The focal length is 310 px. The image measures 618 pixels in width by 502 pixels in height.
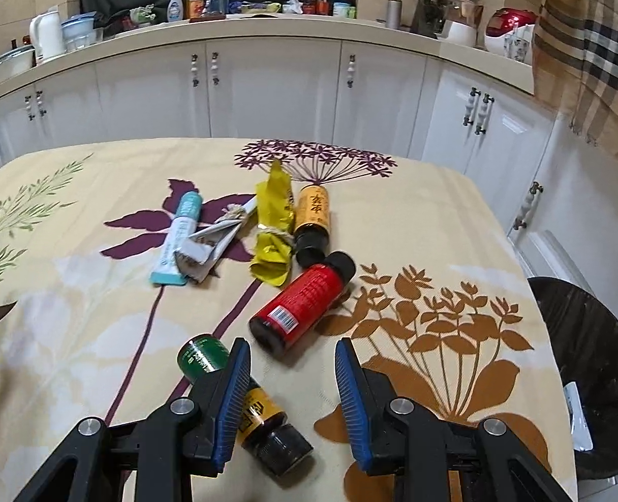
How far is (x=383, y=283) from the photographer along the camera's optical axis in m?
0.196

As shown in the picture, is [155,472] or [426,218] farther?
[426,218]

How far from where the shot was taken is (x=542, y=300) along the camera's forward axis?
13.26 inches

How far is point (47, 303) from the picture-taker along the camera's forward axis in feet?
0.521

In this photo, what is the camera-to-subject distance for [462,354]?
15.6 cm

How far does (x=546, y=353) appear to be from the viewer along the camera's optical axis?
153mm

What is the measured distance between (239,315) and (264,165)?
0.185 metres

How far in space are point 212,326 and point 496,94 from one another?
845 millimetres

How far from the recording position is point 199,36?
0.797 meters

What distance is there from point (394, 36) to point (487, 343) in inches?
40.26

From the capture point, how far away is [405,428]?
69mm

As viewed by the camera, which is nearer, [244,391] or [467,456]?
[467,456]

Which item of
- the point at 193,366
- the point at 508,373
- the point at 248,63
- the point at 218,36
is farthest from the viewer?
the point at 248,63

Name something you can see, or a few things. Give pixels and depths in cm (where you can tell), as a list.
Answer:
- orange bottle [314,219]: 20.6 cm
- red bottle [303,300]: 15.3 cm
- teal tube [178,240]
- yellow wrapper [275,221]: 21.1 cm
- black bag [597,374]
- green bottle [204,356]: 12.5 cm

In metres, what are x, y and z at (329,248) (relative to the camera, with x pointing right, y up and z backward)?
(0.014, 0.002, -0.219)

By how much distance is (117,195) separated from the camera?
0.856 ft

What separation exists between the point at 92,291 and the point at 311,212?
16.0 cm

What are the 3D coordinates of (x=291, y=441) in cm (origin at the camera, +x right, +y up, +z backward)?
(-0.6, -7.3, -10.4)
